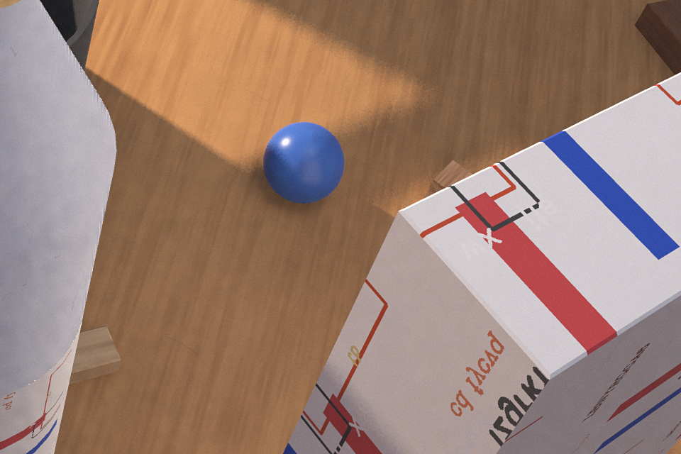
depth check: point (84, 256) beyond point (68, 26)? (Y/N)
N.
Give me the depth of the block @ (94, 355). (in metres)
0.608 m.
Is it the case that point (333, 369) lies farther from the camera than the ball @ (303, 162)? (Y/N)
N.
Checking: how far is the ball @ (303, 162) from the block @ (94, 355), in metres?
0.150 m.
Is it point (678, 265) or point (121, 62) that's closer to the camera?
Point (678, 265).
